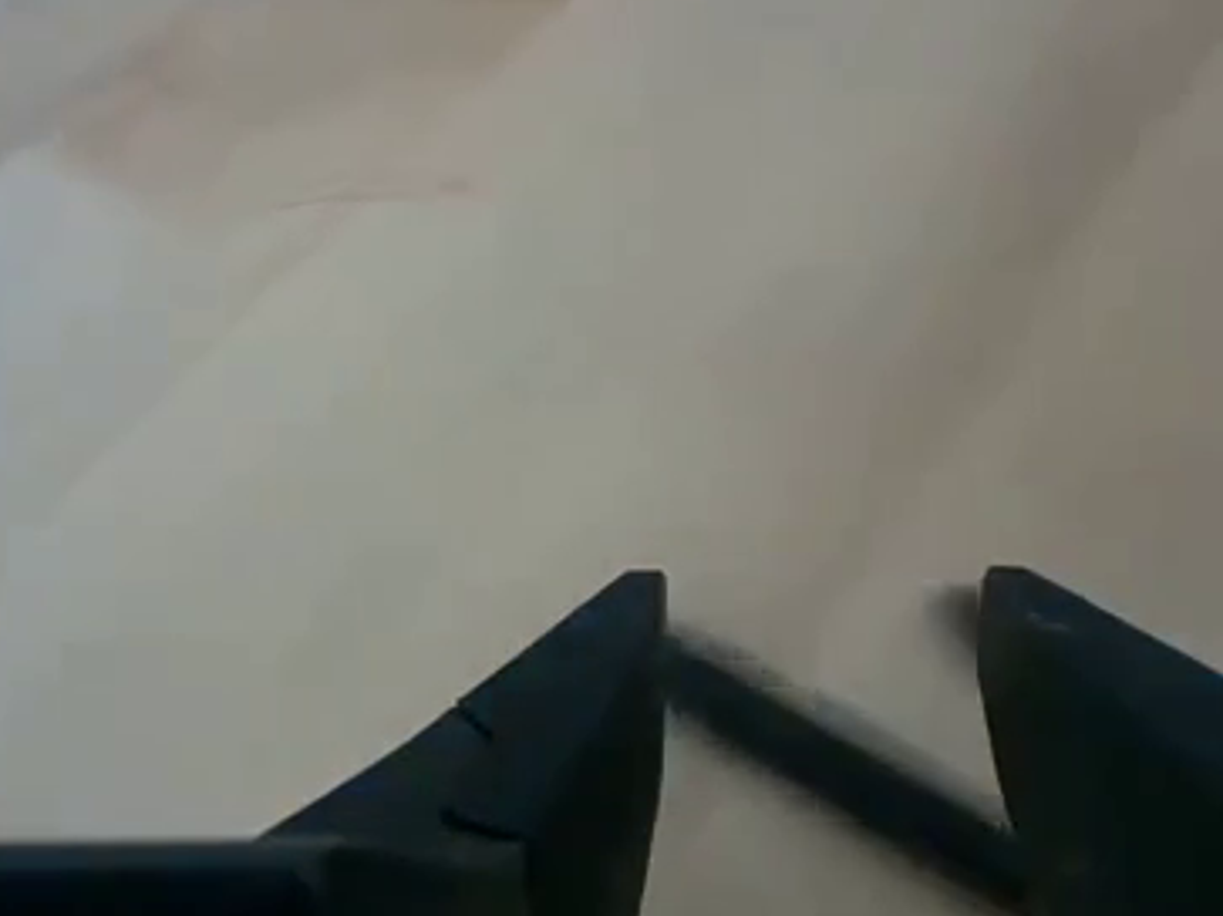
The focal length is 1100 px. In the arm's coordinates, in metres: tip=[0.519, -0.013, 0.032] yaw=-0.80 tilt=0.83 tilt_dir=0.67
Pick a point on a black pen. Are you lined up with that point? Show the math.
Black pen: at (817, 776)
Where the gripper would land if it went straight down: (773, 707)
Gap right in the image ≈ 0.005 m
Gap up in the image ≈ -0.009 m
Image right, in the arm's axes = (cos(yaw), sin(yaw)) = (cos(-0.80), sin(-0.80)) = (0.697, -0.717)
Image up, in the arm's axes = (-sin(yaw), cos(yaw)) = (0.717, 0.697)
Move = gap right × image right + gap up × image up = 0.005 × (0.697, -0.717) + (-0.009) × (0.717, 0.697) = (-0.003, -0.010) m
Goal = tip + move = (0.519, -0.013) + (-0.003, -0.010) = (0.516, -0.023) m
Distance to move = √((-0.003)² + (-0.010)²) = 0.010 m
Lined up (within 0.02 m)? 0.010 < 0.02, so yes
